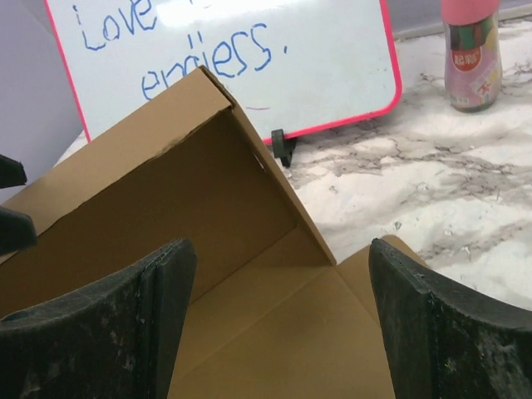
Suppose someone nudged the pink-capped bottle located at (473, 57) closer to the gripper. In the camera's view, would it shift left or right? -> Left.
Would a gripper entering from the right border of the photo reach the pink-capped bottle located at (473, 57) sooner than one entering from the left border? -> Yes.
